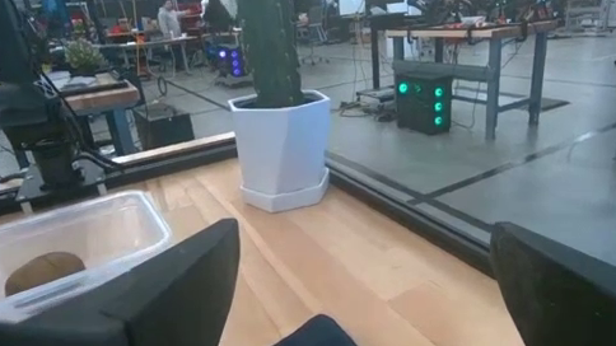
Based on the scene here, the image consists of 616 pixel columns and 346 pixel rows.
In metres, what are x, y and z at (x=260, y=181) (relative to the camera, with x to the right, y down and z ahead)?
(-0.063, 0.011, 0.557)

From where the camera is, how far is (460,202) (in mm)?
2043

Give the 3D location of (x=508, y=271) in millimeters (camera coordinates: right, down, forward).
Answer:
(48, 24, 96)

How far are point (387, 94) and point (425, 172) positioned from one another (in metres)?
1.038

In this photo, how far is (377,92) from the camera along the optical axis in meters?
3.312

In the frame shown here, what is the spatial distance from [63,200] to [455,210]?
5.689 ft

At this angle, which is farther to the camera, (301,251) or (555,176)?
(555,176)

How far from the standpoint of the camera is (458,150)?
2.639 meters

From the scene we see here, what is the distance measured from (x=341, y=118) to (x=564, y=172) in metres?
1.860

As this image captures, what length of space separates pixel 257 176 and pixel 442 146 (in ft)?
7.897

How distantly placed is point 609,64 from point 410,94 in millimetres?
2173

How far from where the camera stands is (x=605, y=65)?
3.621 metres

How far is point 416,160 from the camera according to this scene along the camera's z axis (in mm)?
2572

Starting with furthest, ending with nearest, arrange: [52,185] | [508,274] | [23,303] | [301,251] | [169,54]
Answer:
[169,54], [52,185], [301,251], [23,303], [508,274]

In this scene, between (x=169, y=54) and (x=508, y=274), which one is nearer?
(x=508, y=274)

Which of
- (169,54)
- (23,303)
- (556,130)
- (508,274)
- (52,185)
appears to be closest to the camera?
(508,274)

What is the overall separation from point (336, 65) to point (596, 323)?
3.956 metres

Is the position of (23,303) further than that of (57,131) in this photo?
No

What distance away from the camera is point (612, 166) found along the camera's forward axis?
2207 millimetres

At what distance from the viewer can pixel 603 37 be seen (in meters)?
3.971

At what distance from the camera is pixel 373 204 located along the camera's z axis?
534mm

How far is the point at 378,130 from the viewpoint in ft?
10.645

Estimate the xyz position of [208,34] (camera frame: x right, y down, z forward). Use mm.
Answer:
(-894, -1244, 3788)
